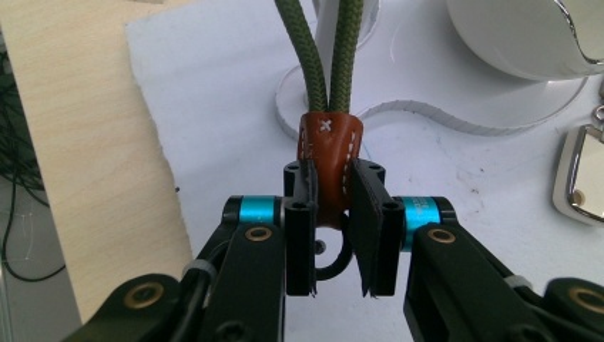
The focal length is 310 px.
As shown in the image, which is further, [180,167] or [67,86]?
[67,86]

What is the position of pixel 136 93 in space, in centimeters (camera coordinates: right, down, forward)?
(-12.7, -5.9, 23.6)

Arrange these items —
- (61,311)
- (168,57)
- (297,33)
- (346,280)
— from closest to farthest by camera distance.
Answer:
1. (297,33)
2. (346,280)
3. (168,57)
4. (61,311)

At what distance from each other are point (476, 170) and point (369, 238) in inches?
6.98

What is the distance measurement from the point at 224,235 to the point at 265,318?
1.35 inches

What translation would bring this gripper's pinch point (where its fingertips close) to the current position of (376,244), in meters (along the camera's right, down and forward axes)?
(0.008, 0.012, -0.035)

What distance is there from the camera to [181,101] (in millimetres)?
218

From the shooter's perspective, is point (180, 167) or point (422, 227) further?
point (180, 167)

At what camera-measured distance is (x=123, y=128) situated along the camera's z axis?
0.230 m

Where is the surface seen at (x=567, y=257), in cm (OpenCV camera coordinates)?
(18.5, 6.0, 21.2)

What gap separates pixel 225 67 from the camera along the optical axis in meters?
0.226

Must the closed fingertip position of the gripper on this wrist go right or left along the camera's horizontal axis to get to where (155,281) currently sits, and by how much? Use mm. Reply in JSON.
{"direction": "left", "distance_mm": 39}

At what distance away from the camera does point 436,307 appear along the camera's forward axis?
2.50 inches

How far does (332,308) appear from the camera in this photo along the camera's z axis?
195 mm

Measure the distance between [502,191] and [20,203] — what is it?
3.549 ft

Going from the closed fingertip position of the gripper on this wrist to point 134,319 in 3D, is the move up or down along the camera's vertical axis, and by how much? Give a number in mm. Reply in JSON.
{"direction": "down", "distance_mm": 18}

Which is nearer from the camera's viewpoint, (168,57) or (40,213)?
(168,57)

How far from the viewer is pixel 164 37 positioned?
22.8 cm

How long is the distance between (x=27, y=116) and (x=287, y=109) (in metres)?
0.196

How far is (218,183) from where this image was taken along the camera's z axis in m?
0.208

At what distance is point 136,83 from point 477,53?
0.246 m

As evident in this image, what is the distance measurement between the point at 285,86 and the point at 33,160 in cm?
88.3

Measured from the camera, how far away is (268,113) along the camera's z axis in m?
0.220

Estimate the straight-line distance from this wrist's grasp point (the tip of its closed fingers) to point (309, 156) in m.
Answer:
0.015

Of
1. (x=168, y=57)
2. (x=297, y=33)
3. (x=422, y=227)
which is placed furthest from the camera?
(x=168, y=57)

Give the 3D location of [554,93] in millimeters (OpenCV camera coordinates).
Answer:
(185, -56, 223)

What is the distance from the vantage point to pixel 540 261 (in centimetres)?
21.0
